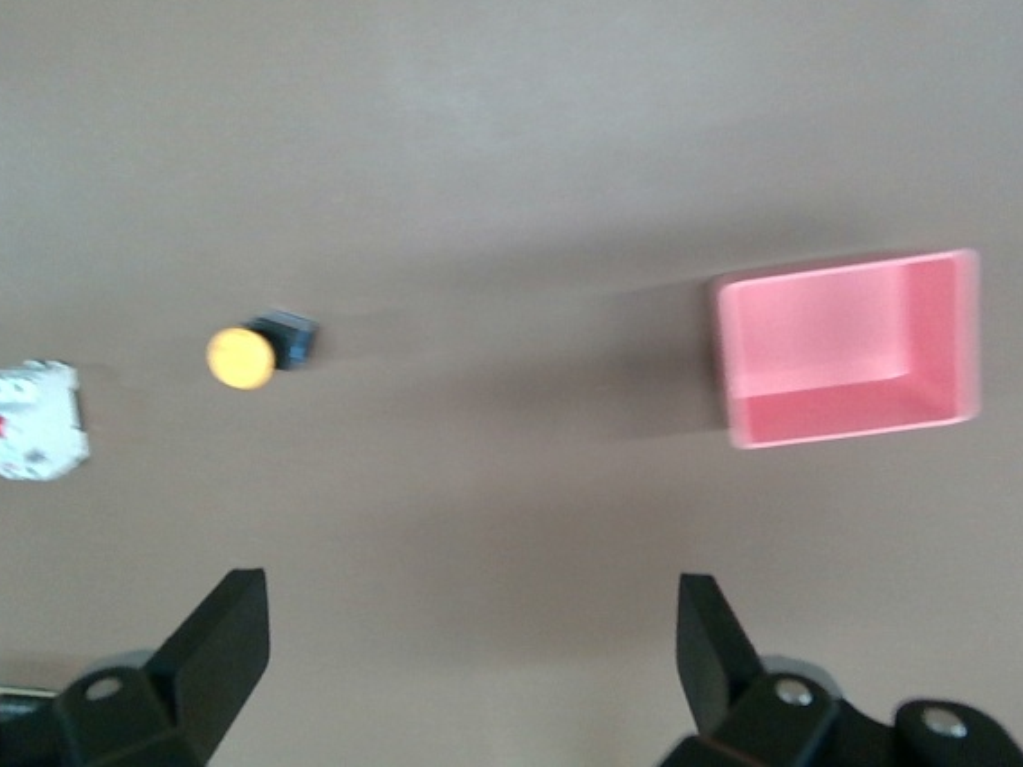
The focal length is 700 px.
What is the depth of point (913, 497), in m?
0.520
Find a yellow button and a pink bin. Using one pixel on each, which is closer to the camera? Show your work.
Yellow button: at (242, 360), depth ≈ 44.0 cm
Pink bin: at (856, 347), depth ≈ 49.4 cm
Comparison: 44.0 < 49.4
Closer to the camera: yellow button
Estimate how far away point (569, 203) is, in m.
0.482
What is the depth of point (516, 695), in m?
0.581
